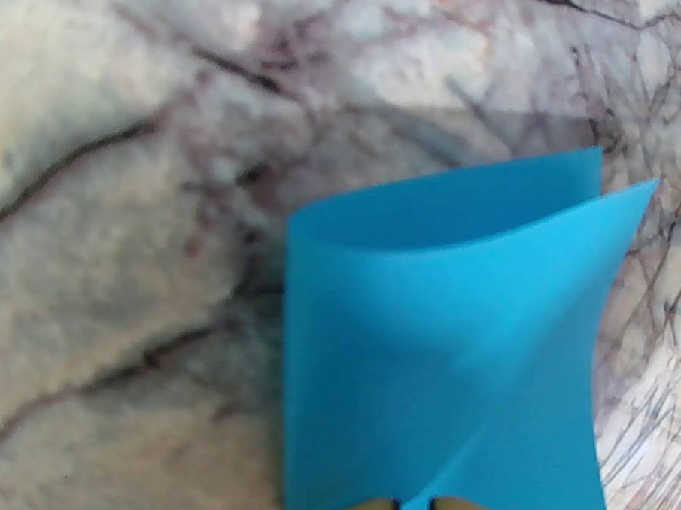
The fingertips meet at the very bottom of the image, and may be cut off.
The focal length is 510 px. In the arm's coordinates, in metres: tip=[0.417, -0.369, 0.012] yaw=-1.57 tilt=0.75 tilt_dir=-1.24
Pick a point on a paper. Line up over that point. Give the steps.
Paper: pixel (442, 374)
Spot straight below the gripper: (387, 498)
Offset right in the picture ≈ 0.008 m
Offset up in the picture ≈ 0.028 m
Picture right, in the arm's axes = (cos(yaw), sin(yaw)) = (cos(-1.57), sin(-1.57)) = (0.001, -1.000)
Picture up, in the arm's axes = (-sin(yaw), cos(yaw)) = (1.000, 0.001)
Move = offset right * picture right + offset up * picture up = 0.008 * (0.001, -1.000) + 0.028 * (1.000, 0.001) = (0.028, -0.008) m
New position = tip + move = (0.417, -0.369) + (0.028, -0.008) = (0.445, -0.377) m
Length of the move = sqrt(0.028^2 + (-0.008)^2) = 0.029 m
Lined up before moving (within 0.02 m)? 0.029 >= 0.02, so no
